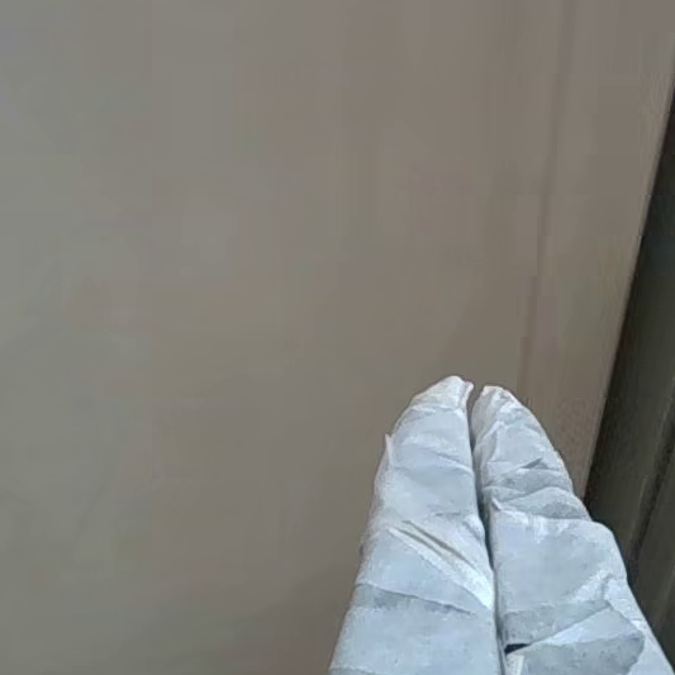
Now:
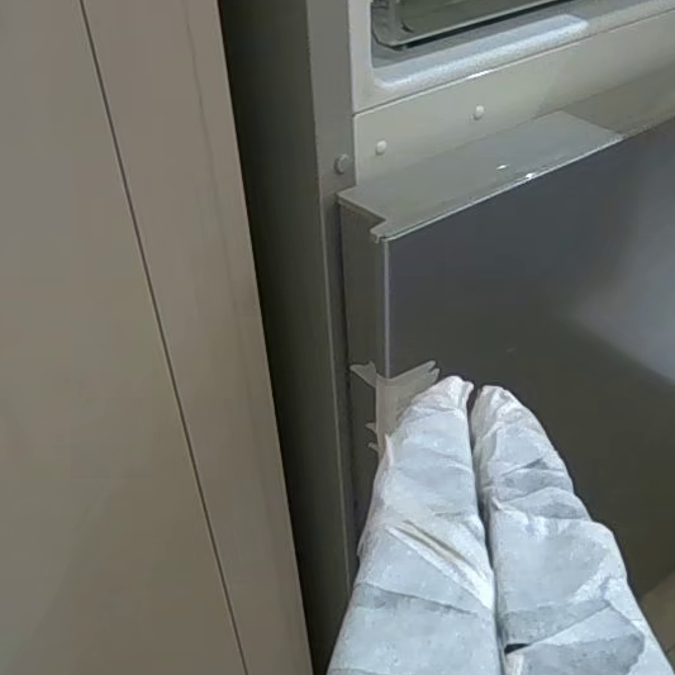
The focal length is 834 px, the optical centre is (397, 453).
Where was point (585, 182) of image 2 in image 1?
out of view
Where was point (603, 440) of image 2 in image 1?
out of view
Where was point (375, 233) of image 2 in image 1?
out of view
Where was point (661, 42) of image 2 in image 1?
out of view
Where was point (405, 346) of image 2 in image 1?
out of view
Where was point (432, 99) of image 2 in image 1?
out of view
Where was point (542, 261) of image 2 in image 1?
out of view
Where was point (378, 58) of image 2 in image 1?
out of view
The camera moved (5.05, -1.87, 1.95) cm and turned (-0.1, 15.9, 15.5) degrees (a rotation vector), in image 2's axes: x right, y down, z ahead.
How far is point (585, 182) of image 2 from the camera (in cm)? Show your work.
In image 1: out of view, so can't triangulate
Depth by eye: about 52.3 cm
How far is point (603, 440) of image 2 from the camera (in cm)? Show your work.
In image 1: out of view, so can't triangulate
Depth by eye: about 77.0 cm
